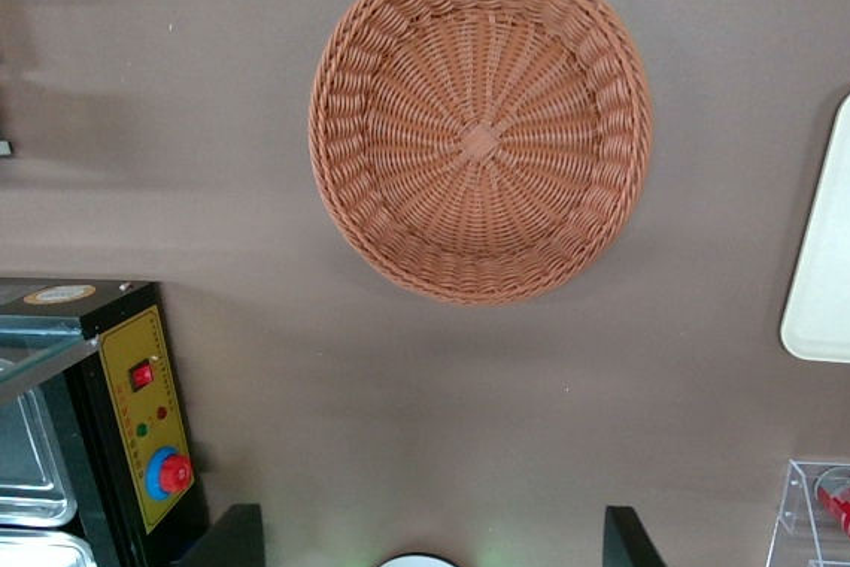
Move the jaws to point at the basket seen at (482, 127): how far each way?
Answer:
1.5 cm right; 17.3 cm up
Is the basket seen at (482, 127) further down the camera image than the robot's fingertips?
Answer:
no
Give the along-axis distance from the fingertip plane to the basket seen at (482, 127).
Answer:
40.1 cm
